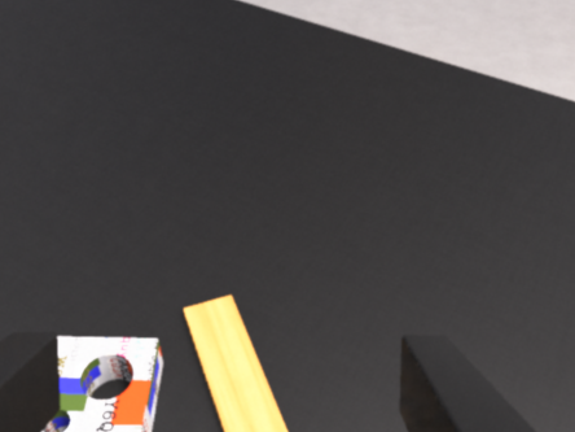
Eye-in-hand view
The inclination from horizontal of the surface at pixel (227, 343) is 0°.
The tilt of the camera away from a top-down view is 46°.
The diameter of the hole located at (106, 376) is 2.9 centimeters.
